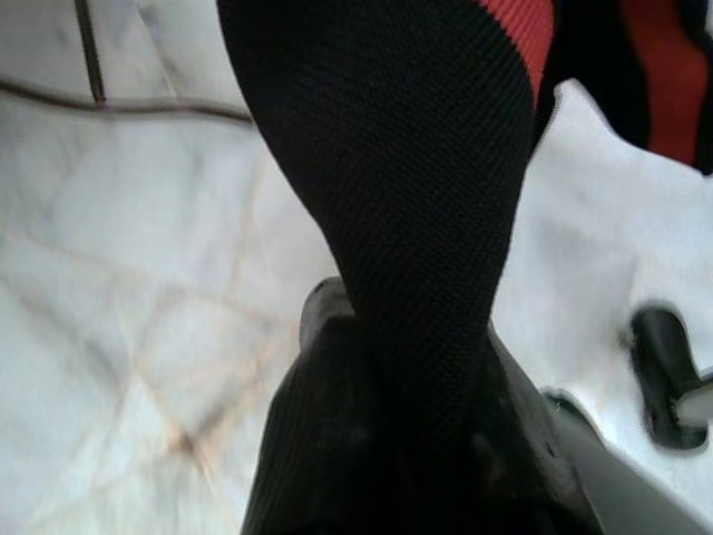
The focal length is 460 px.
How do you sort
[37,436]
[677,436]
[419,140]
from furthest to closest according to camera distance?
[37,436] > [677,436] > [419,140]

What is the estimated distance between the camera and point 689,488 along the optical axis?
59.0 centimetres

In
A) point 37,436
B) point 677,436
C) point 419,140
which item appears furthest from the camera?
point 37,436

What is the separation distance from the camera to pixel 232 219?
710mm

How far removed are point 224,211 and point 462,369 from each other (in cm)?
70.2

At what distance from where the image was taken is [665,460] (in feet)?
1.960

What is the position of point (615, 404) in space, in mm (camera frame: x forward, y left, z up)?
(612, -347, -190)

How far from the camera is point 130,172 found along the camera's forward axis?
0.770m

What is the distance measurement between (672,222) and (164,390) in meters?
0.781

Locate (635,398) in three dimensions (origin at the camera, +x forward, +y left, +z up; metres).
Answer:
(0.610, -0.374, -0.182)

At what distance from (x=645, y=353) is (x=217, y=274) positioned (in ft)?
2.019

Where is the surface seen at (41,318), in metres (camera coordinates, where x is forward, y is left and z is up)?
(0.731, 0.519, -0.088)

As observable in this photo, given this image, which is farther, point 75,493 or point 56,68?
point 56,68

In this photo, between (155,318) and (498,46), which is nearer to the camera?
(498,46)

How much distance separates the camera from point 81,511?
0.673 metres

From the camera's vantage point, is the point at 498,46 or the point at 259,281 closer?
the point at 498,46

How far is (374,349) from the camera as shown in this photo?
2.39 inches

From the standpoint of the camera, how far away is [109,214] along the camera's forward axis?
2.497 ft

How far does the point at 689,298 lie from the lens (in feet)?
2.034

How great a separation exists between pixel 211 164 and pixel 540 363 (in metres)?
0.587

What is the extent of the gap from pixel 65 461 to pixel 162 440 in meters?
0.159

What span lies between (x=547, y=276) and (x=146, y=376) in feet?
2.020

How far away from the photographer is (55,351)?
71.4cm
